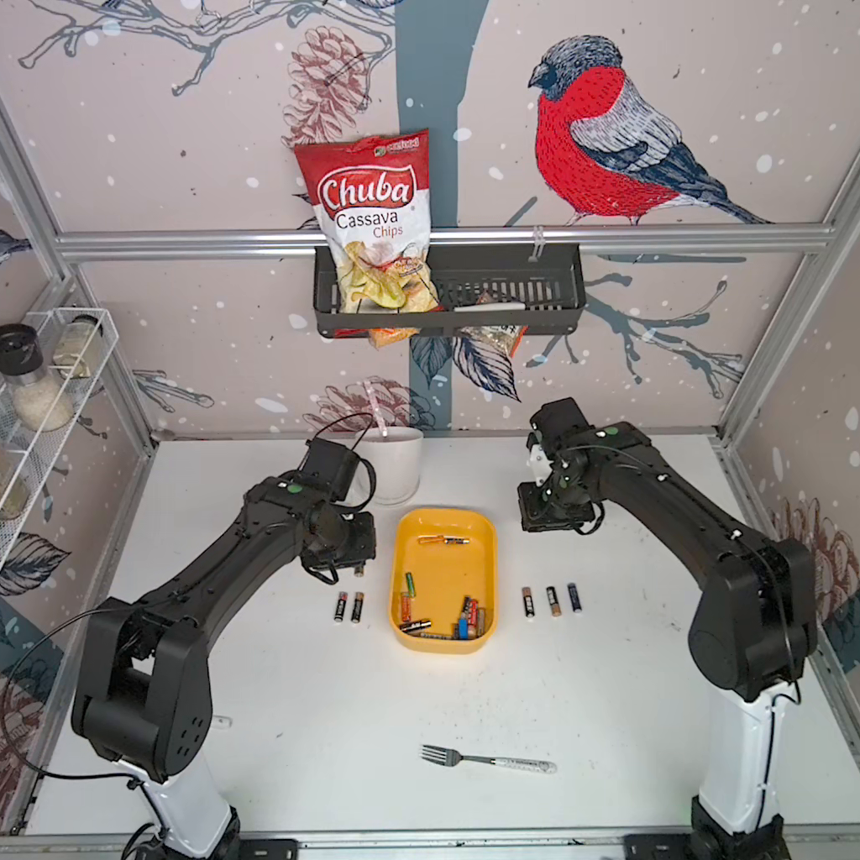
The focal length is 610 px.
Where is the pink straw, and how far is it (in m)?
(378, 419), 1.099 m
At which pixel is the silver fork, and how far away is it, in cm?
(448, 757), 83.6 cm
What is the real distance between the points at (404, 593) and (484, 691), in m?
0.197
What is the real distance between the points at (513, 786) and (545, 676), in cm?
16.5
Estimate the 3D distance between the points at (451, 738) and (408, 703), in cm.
7.9
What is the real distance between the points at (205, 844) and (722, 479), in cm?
104.6
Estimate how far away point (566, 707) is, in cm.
88.6
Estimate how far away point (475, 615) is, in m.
0.965
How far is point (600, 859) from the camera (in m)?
0.779
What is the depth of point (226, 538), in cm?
58.4
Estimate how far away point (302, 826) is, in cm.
80.5
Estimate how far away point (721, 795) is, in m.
0.641
